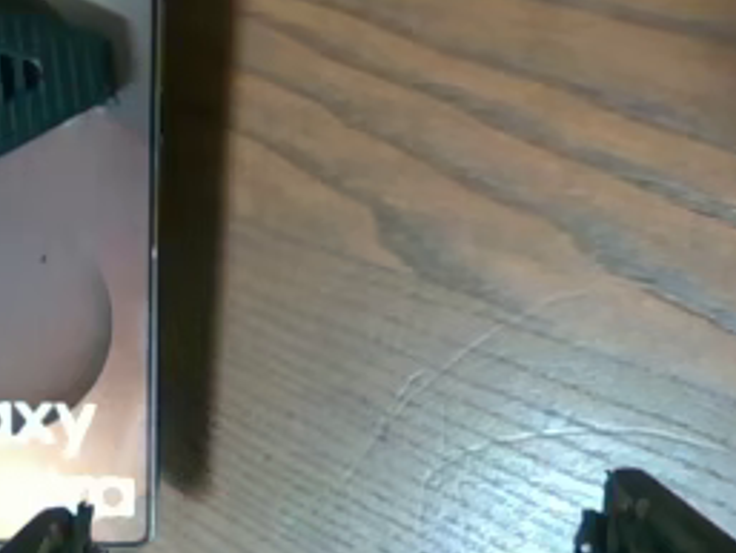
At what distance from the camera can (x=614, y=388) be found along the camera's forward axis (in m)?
0.183

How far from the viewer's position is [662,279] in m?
0.177

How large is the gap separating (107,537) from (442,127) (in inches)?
4.90

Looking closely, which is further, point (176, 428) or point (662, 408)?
point (176, 428)

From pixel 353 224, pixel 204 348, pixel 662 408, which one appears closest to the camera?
pixel 662 408

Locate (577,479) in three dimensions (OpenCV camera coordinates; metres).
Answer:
(0.041, 0.040, 0.189)

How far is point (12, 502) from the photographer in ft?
0.721

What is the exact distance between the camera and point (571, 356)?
0.187 m

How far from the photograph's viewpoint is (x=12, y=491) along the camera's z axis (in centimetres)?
21.9

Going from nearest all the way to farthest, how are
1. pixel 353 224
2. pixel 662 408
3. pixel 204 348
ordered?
pixel 662 408 < pixel 353 224 < pixel 204 348

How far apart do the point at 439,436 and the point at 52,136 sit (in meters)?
0.109

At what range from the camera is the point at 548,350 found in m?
0.189

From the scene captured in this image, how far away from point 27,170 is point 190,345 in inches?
2.38

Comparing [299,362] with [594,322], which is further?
[299,362]

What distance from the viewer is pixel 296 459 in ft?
0.730

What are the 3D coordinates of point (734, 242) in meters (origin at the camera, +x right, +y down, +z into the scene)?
(0.065, -0.006, 0.170)

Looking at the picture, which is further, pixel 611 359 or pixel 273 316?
pixel 273 316

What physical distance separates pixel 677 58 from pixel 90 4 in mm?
123

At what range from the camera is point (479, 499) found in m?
0.199

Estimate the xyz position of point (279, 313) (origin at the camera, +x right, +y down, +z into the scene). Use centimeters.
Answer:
(-2.1, 0.9, 22.1)

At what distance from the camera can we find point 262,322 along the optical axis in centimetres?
22.5

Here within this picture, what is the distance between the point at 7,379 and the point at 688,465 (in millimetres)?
149

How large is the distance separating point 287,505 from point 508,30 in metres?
0.121
